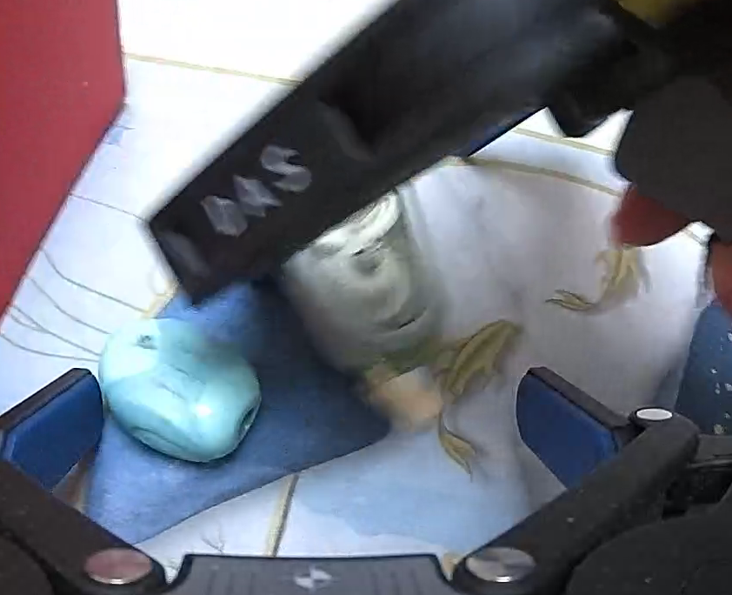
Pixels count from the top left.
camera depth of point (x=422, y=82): 80 mm
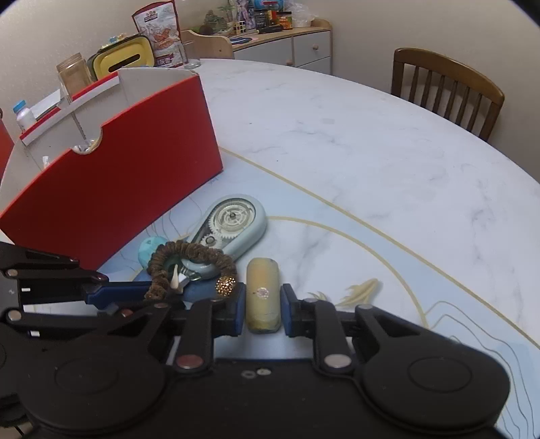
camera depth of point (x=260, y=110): 341 mm
